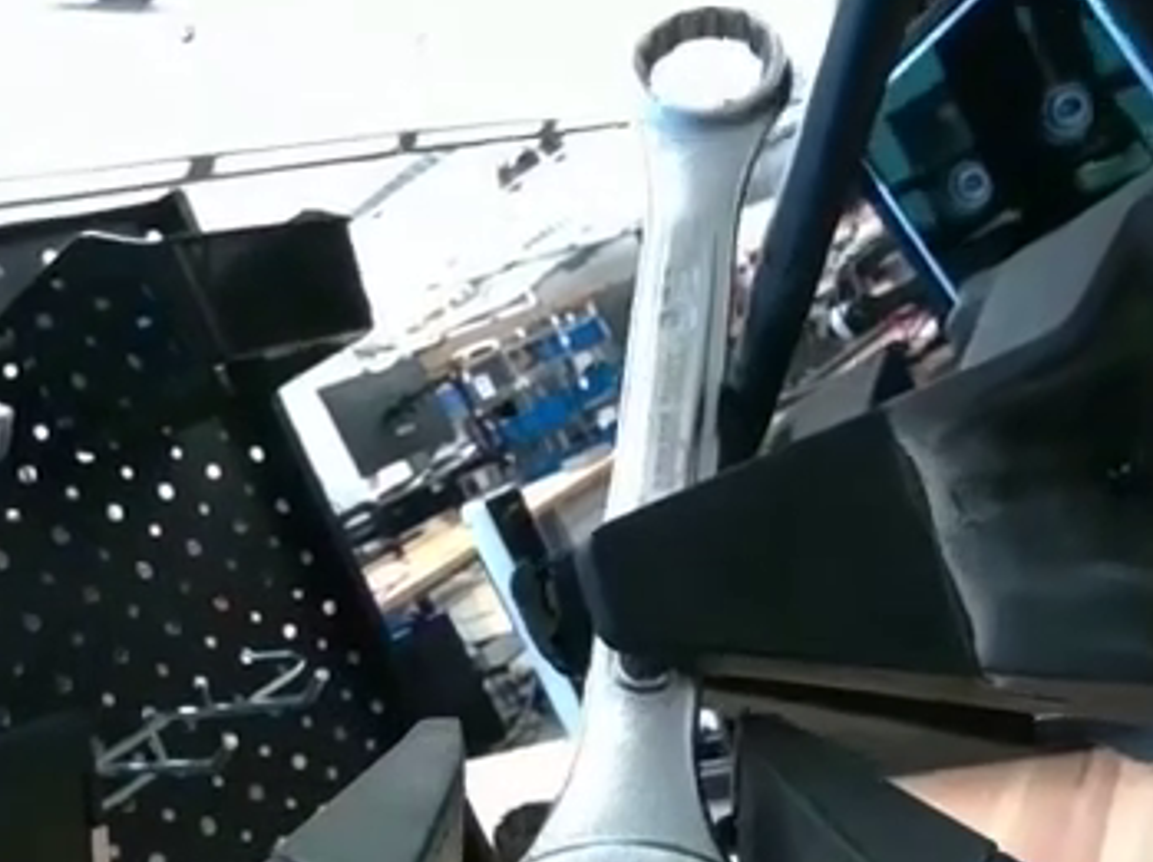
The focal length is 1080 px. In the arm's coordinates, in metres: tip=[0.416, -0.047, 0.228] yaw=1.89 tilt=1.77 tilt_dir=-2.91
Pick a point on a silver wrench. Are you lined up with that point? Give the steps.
Silver wrench: at (635, 787)
Spot straight below the gripper: (618, 769)
Gap right in the image: about 0.002 m
Gap up in the image: about -0.011 m
Image right, in the arm's axes = (cos(yaw), sin(yaw)) = (cos(1.89), sin(1.89)) = (-0.314, 0.949)
Image up, in the arm's axes = (-sin(yaw), cos(yaw)) = (-0.949, -0.314)
Move = gap right * image right + gap up * image up = 0.002 * (-0.314, 0.949) + (-0.011) * (-0.949, -0.314) = (0.010, 0.005) m
New position = tip + move = (0.416, -0.047) + (0.010, 0.005) = (0.426, -0.042) m
Distance to move = sqrt(0.010^2 + 0.005^2) = 0.011 m
Lined up (within 0.02 m)? 0.011 < 0.02, so yes
